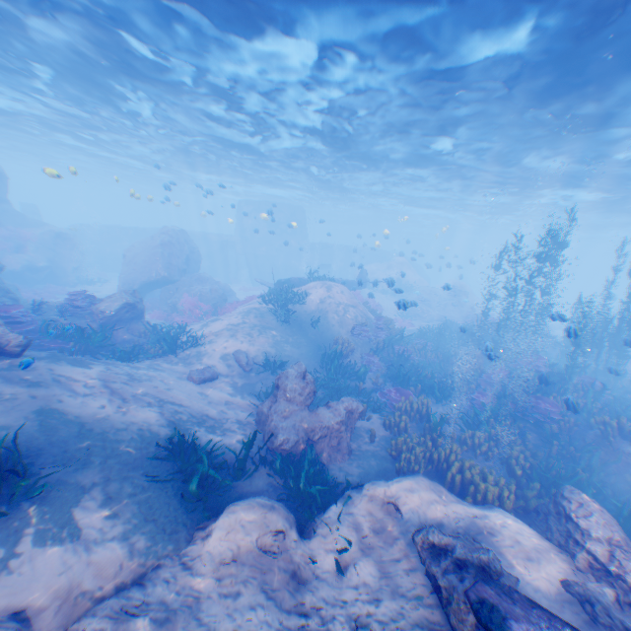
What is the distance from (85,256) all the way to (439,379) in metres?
40.7

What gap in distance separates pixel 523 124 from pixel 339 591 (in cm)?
1950

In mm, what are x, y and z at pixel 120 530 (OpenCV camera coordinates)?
(-3255, 3601, 5273)

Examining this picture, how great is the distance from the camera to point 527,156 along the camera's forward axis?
19.2 meters

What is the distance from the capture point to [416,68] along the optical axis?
11.8 m

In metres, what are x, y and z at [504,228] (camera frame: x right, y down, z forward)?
(31.79, -14.69, 53.12)

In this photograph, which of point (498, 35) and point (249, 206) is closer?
point (498, 35)

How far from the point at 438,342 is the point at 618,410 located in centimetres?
953

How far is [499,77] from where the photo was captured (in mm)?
11688

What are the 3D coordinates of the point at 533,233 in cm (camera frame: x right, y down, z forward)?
(3792, -1429, 5478)

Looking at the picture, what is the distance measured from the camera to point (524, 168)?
2145 cm

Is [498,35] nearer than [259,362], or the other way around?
[498,35]

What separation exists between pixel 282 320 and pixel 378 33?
1167 centimetres

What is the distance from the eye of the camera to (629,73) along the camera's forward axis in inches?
417

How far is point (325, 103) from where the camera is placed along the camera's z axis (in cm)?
1546

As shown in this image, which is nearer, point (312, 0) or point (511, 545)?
point (511, 545)

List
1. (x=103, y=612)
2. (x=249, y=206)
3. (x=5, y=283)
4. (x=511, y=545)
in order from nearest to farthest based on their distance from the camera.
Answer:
(x=103, y=612)
(x=511, y=545)
(x=5, y=283)
(x=249, y=206)

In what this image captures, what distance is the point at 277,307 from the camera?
17.8 metres

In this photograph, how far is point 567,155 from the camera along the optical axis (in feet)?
60.0

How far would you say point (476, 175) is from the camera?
24.4m

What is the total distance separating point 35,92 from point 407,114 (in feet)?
70.9

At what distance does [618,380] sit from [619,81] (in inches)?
543

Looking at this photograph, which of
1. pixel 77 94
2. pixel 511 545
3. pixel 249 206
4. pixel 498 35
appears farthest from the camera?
pixel 249 206
